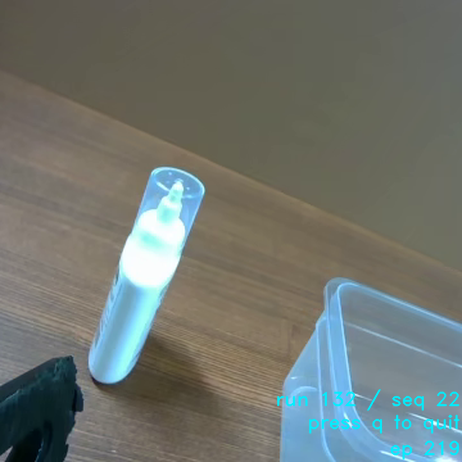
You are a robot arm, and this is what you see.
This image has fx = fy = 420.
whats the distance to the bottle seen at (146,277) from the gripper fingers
0.139 metres
